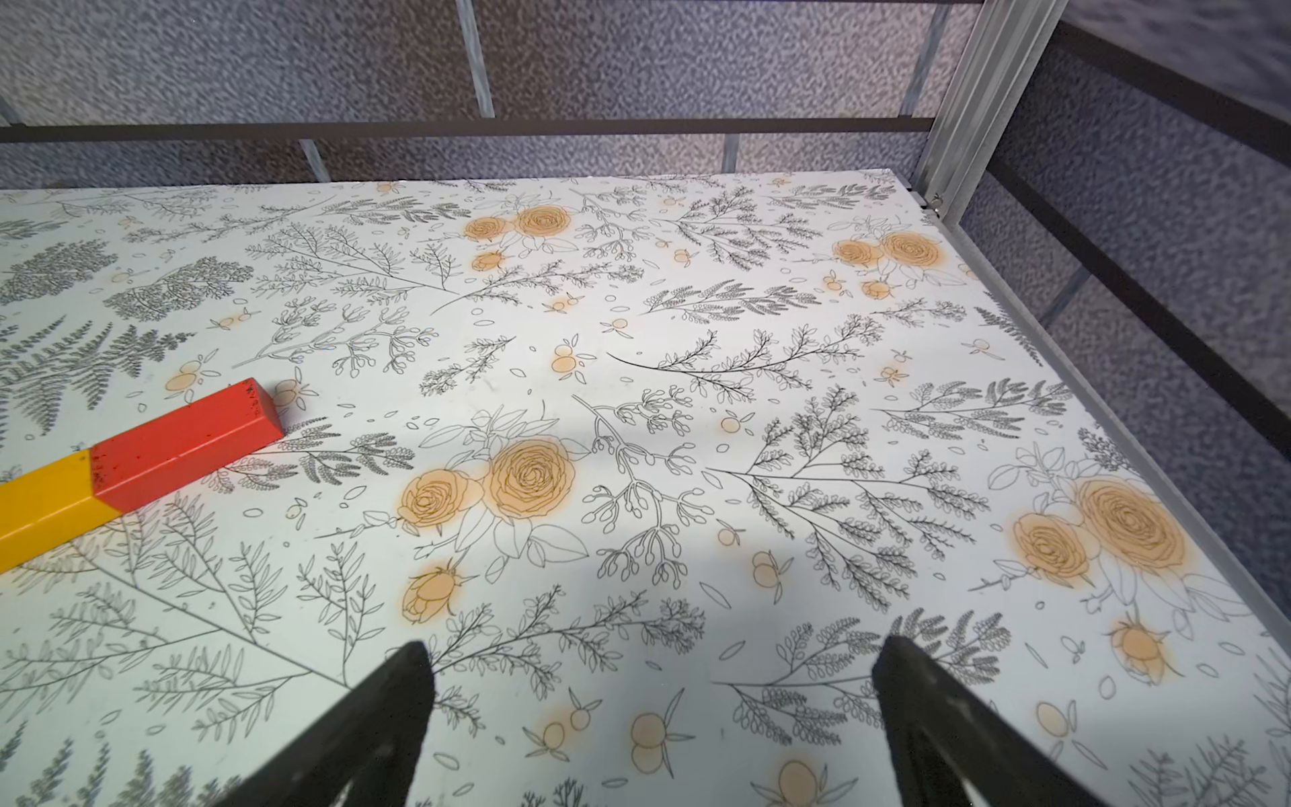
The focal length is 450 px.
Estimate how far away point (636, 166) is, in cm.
38.8
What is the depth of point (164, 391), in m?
0.233
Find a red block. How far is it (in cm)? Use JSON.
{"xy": [163, 455], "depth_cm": 19.2}
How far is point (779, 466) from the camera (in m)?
0.205
